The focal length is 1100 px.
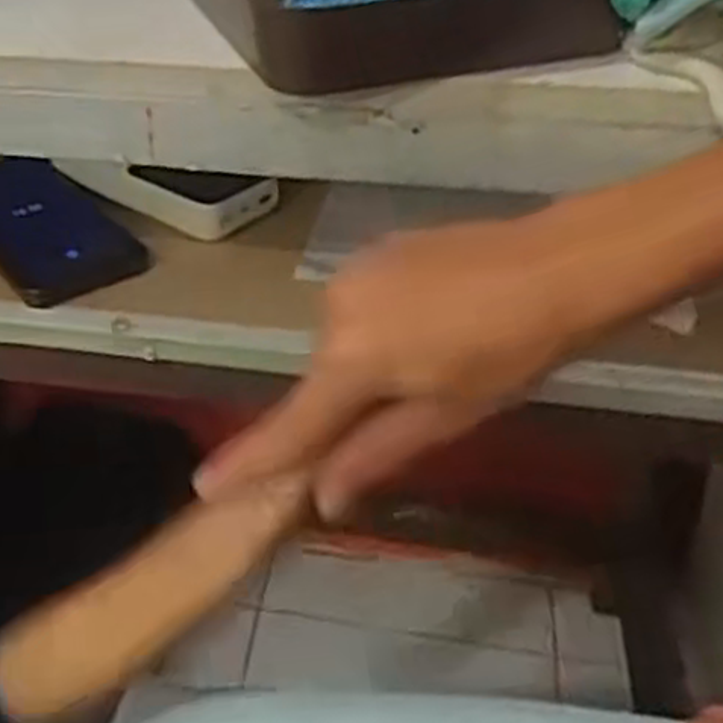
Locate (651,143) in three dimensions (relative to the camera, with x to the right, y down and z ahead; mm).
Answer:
(121, -93, 478)

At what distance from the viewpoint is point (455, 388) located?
0.397 m

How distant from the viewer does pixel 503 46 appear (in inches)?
18.38

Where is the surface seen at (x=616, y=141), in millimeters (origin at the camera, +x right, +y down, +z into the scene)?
(107, -95, 480)

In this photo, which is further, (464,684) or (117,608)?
(464,684)

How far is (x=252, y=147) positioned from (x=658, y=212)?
0.196 m

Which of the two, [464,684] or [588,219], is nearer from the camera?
[588,219]

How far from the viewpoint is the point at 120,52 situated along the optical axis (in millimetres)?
560

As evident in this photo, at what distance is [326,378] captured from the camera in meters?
0.395

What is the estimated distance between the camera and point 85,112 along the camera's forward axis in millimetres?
494

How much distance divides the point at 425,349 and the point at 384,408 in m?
0.028

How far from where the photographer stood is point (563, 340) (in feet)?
1.284

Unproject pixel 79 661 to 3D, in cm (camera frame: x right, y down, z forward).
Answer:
(-10.7, 11.1, 42.5)

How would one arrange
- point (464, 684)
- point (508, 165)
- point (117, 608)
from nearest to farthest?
1. point (117, 608)
2. point (508, 165)
3. point (464, 684)

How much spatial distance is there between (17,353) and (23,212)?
103 millimetres

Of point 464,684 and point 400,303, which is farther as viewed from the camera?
point 464,684

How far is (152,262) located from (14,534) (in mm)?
637

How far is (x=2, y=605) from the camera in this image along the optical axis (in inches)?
45.67

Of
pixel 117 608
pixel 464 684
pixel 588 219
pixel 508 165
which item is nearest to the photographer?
pixel 588 219

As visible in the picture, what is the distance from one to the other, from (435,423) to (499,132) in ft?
0.482

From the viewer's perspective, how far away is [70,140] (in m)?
0.504

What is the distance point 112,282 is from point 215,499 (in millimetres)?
218

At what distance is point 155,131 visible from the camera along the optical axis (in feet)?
1.637
